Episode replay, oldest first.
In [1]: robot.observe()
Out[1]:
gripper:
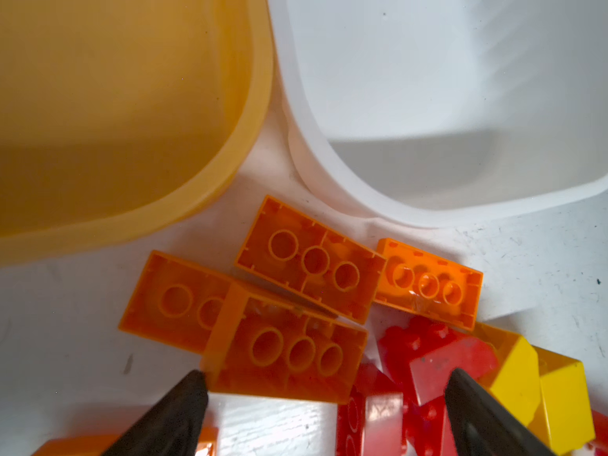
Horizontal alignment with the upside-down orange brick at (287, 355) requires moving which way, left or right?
That's left.
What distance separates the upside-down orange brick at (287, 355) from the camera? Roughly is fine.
Roughly 10 cm from the viewpoint.
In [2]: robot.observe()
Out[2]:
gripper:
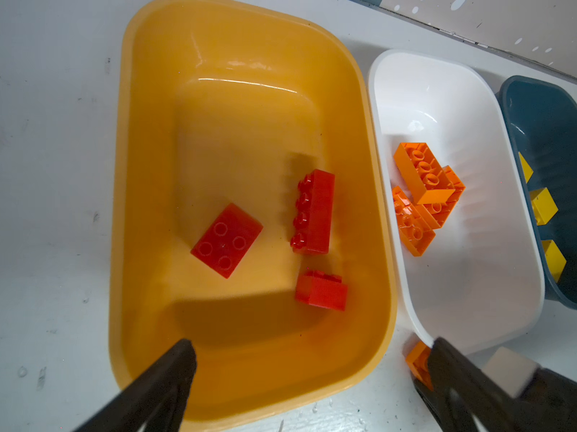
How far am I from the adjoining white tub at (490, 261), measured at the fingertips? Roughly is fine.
The adjoining white tub at (490, 261) is 26 cm away.
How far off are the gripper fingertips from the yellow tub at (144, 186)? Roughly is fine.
Estimated at 13 cm.
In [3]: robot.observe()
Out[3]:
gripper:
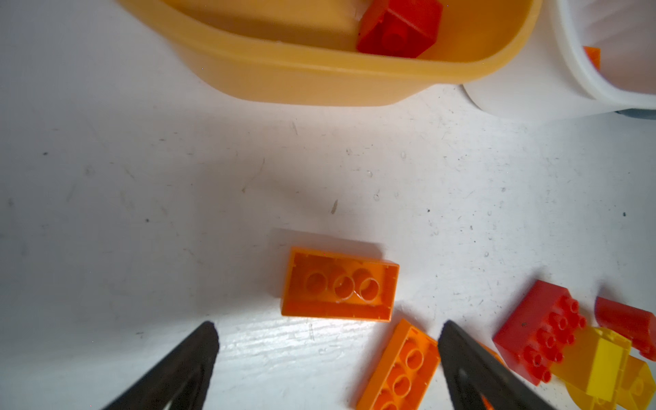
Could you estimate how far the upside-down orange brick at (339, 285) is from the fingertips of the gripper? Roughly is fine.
I'd put it at 4 cm.
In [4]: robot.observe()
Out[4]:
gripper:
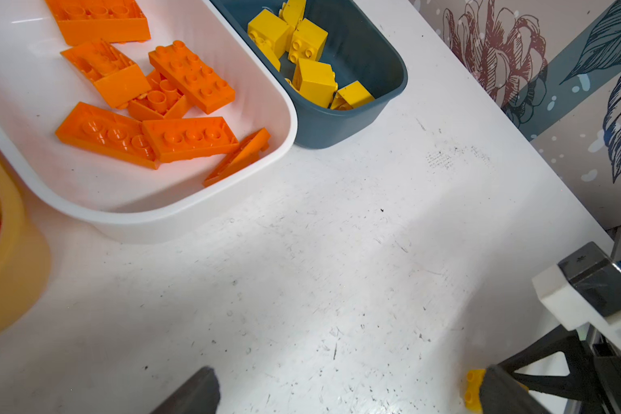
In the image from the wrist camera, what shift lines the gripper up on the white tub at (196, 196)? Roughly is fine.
Slide 9 cm to the left and 3 cm up.
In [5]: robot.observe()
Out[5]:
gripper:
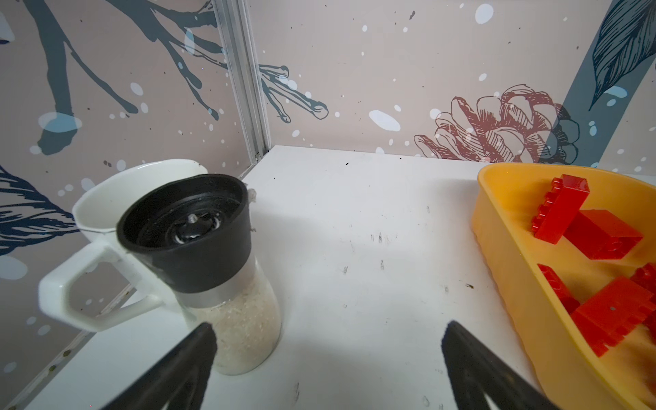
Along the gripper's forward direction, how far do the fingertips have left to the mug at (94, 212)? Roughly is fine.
8 cm more.
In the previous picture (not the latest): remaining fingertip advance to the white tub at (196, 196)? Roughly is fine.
Looks like 9 cm.
